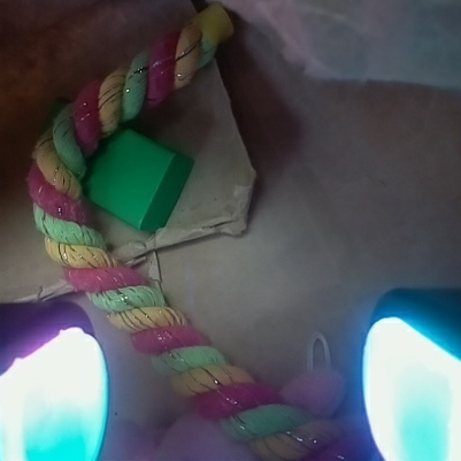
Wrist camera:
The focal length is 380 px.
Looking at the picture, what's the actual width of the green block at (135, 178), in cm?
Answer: 3.3
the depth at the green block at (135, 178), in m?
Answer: 0.126
